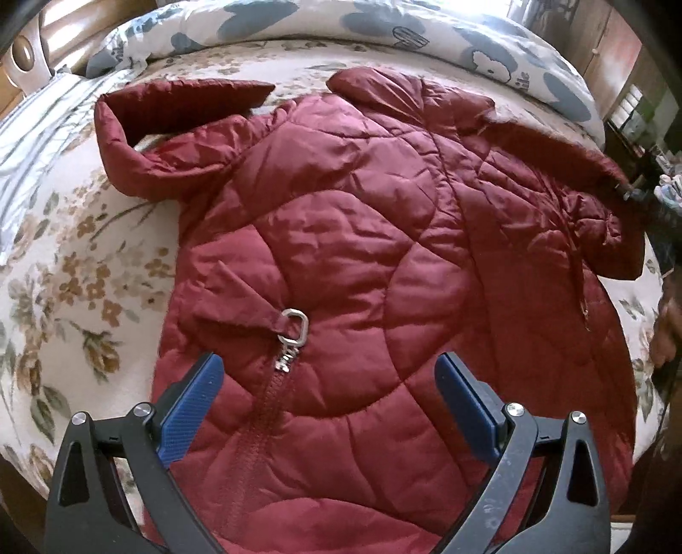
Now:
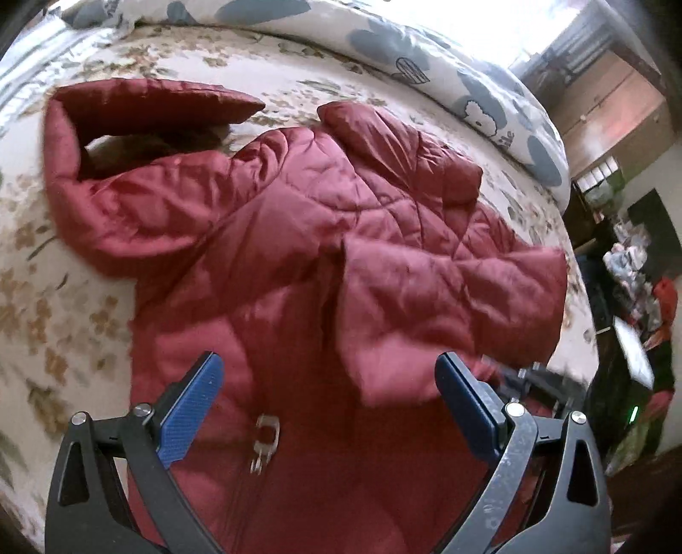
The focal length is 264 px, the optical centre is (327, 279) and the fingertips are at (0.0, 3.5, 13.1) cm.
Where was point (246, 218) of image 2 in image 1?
[262, 148]
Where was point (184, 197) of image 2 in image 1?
[211, 142]
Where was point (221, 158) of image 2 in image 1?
[238, 117]
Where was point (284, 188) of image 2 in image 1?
[292, 126]
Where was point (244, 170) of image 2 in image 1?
[258, 119]
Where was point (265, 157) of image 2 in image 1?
[276, 112]
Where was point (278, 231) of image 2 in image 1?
[291, 152]
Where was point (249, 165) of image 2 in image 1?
[262, 117]
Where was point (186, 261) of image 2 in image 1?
[217, 183]
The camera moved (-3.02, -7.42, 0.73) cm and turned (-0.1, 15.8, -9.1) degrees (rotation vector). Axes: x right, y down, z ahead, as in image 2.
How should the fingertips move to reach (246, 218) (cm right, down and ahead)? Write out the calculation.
In image 1: (262, 148)
Lens distortion: too large to triangulate
Estimated depth: about 15.7 cm
Right of the camera: about -5.1 cm
Down from the camera: about -3.8 cm
Offset = (right, down, depth) - fingertips = (-5.1, -3.8, 15.7) - (0.0, 3.5, 13.1) = (-5.1, -7.3, 2.6) cm
Between the fingers? no
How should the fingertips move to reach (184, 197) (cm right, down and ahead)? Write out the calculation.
In image 1: (211, 142)
Lens distortion: too large to triangulate
Estimated depth: about 13.3 cm
Right of the camera: about -8.4 cm
Down from the camera: about -4.8 cm
Offset = (right, down, depth) - fingertips = (-8.4, -4.8, 13.3) - (0.0, 3.5, 13.1) = (-8.4, -8.3, 0.2) cm
Between the fingers? no
